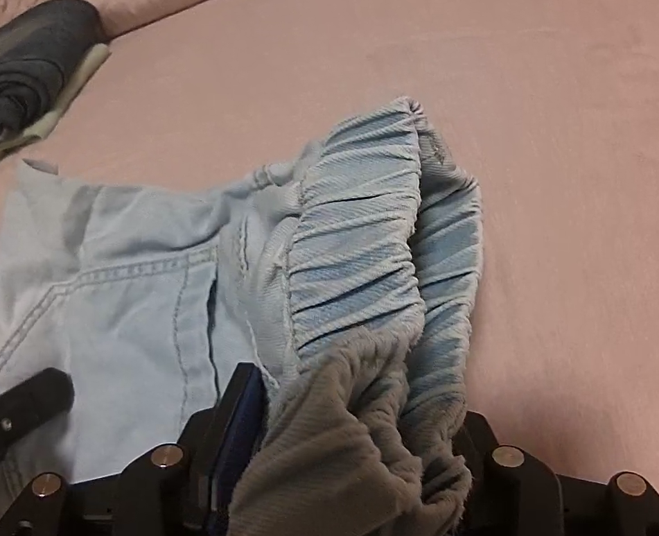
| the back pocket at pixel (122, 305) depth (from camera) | 161 millimeters |
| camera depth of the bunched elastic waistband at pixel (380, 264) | 95 millimeters |
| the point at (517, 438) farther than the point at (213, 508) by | 47 millimeters |
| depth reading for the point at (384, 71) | 247 millimeters |
